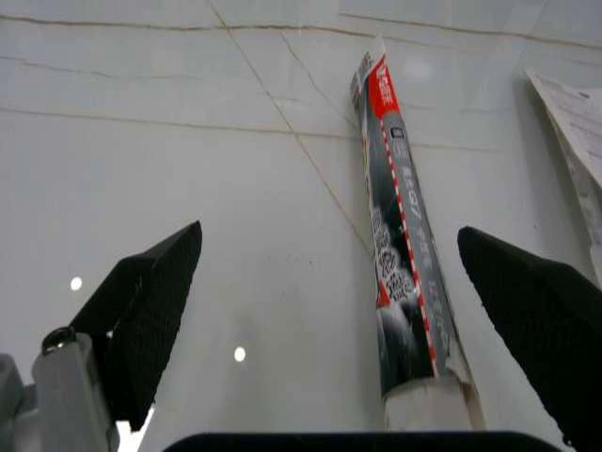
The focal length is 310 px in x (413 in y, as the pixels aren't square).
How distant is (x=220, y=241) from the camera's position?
0.17 m

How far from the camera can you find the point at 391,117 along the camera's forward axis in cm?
17.6

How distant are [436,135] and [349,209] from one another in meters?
0.09

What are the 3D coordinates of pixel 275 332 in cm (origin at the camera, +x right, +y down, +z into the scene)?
(-1.1, 3.7, 14.3)

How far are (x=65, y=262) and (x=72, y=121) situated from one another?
9.2 cm

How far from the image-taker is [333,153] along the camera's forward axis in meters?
0.21

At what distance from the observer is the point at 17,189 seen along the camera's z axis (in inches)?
6.86

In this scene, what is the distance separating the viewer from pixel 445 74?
0.869 ft

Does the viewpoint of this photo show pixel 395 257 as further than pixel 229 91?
No

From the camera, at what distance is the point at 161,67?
9.52 inches

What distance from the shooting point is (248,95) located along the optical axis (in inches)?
9.13

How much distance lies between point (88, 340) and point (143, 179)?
13.3 centimetres

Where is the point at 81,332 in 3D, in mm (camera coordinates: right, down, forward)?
(-49, 18, 68)

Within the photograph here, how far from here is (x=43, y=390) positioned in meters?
0.06

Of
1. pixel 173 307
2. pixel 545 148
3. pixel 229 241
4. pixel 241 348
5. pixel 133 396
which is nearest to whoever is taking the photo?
pixel 133 396

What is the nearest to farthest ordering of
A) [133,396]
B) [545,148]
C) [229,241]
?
[133,396]
[229,241]
[545,148]

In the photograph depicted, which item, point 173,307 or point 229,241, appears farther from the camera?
point 229,241

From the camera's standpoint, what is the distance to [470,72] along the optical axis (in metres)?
0.27

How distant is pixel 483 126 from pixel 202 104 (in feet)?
0.70

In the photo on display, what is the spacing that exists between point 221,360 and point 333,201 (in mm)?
94

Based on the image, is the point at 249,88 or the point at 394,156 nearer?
the point at 394,156

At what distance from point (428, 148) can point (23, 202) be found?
25.3 cm

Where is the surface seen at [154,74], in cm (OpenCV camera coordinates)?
(-11.2, -8.9, 23.6)
